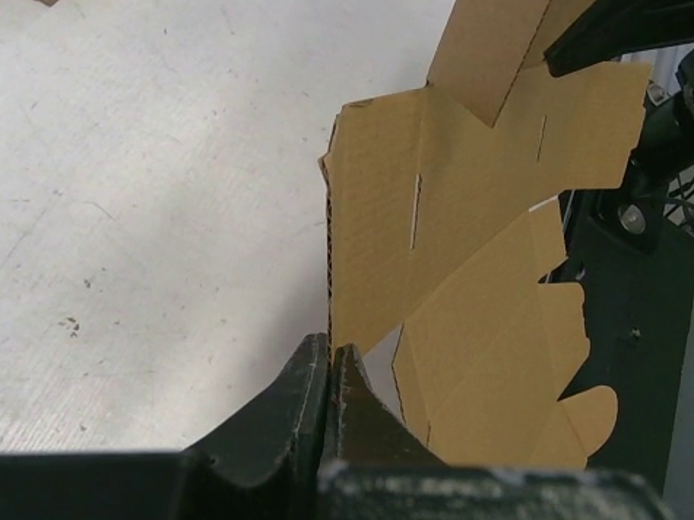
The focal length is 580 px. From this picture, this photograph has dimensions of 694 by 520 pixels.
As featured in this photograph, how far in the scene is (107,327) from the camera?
0.320 meters

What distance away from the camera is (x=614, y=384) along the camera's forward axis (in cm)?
43.8

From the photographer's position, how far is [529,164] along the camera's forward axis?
0.306 metres

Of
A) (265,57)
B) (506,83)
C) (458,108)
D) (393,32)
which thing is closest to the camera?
(506,83)

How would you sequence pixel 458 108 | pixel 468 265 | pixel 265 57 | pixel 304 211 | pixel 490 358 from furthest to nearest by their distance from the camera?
pixel 265 57 > pixel 304 211 > pixel 490 358 > pixel 468 265 > pixel 458 108

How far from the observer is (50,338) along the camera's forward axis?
0.308m

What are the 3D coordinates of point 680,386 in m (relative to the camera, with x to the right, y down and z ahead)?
(0.276, 0.105, 0.465)

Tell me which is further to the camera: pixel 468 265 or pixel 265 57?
pixel 265 57

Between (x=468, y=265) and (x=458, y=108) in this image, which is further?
(x=468, y=265)

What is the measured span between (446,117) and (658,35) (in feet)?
0.272

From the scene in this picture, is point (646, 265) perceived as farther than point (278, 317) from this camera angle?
Yes

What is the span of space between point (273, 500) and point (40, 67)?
1.266ft

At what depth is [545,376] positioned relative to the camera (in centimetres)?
37.4

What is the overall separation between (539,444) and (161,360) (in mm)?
243

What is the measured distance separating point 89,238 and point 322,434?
28.7cm

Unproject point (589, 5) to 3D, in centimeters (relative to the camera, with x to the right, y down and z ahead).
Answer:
(8.9, -9.4, 21.4)

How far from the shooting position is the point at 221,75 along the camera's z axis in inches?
16.03

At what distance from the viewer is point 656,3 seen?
20.0cm

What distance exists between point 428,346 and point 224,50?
0.276 meters

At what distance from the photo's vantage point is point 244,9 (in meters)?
0.436

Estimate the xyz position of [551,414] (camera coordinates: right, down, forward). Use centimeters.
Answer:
(13.9, 10.4, 38.2)

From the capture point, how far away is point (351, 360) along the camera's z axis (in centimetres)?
12.4

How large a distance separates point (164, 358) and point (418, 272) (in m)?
0.172
